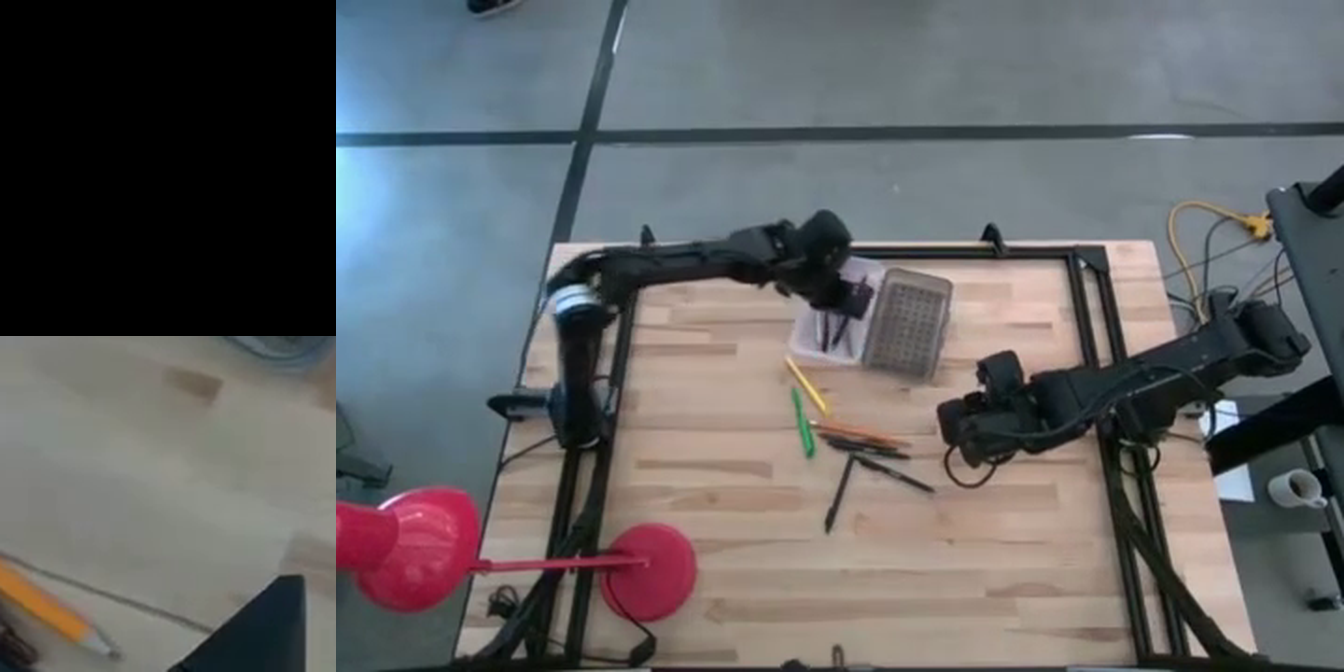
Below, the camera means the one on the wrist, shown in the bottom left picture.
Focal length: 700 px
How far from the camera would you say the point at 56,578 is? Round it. I'd say 27 centimetres.
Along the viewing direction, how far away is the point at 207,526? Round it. The point at 207,526 sits about 26 centimetres away.
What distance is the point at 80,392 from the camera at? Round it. 29 centimetres or so.
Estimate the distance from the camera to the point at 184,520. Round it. Looks like 26 centimetres.
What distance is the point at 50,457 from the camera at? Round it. Around 29 centimetres.
